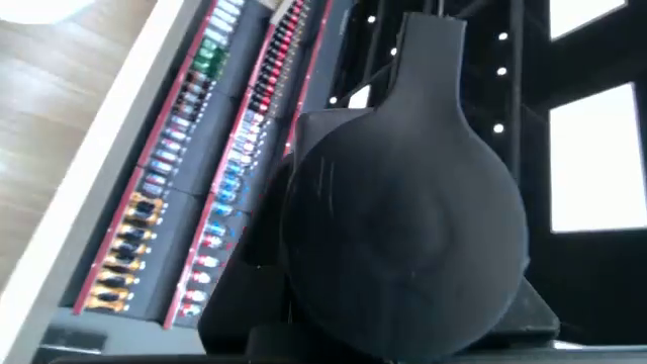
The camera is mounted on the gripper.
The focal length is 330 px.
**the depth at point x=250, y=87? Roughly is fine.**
2011 millimeters

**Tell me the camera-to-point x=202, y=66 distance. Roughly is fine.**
1805 millimeters

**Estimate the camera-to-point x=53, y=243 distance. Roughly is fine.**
327 millimeters

